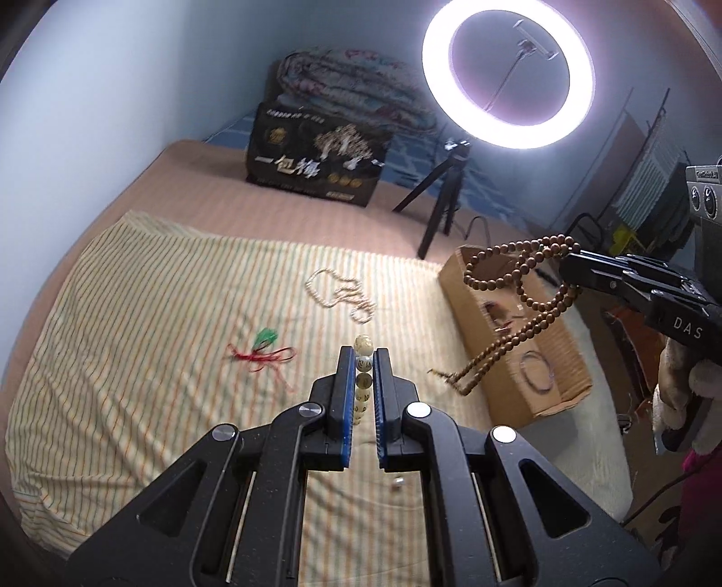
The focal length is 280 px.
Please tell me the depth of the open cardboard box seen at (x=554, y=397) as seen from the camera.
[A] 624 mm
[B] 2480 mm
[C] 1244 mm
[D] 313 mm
D
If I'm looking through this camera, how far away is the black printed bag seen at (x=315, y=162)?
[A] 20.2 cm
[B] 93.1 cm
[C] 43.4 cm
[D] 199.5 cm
C
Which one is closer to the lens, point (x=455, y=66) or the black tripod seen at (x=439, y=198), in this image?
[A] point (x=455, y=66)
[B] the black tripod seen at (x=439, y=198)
A
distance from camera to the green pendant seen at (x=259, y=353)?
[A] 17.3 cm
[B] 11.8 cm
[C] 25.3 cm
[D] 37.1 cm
C
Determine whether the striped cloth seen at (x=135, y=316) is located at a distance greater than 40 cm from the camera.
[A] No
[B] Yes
A
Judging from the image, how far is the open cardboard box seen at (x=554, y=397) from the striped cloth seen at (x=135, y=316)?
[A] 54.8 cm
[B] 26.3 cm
A
